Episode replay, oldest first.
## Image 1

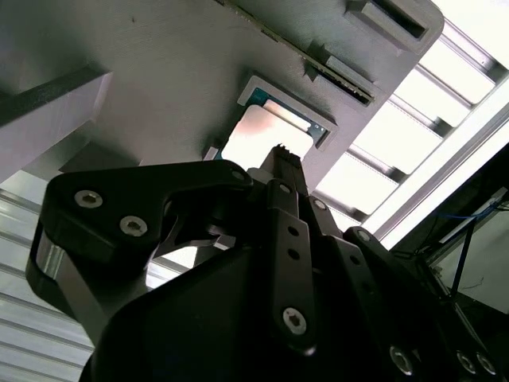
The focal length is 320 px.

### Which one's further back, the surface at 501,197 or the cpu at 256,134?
surface at 501,197

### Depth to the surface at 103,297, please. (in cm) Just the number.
6.8

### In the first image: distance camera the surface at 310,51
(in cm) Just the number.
16.6

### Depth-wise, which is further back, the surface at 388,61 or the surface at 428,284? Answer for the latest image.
surface at 428,284

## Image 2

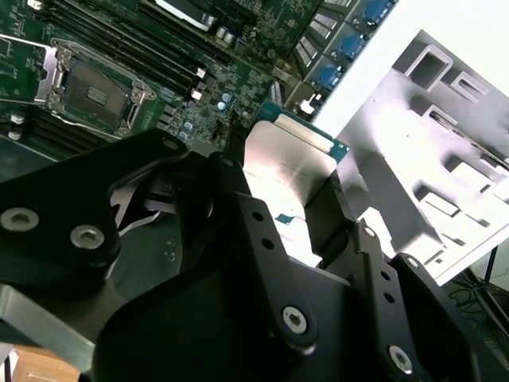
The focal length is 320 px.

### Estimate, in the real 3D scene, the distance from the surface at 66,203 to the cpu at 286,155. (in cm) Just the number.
9.5

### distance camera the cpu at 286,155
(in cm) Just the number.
14.4

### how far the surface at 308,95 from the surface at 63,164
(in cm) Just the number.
15.3

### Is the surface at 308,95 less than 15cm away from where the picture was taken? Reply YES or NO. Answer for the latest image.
NO

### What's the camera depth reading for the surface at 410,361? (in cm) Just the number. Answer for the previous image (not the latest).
6.7

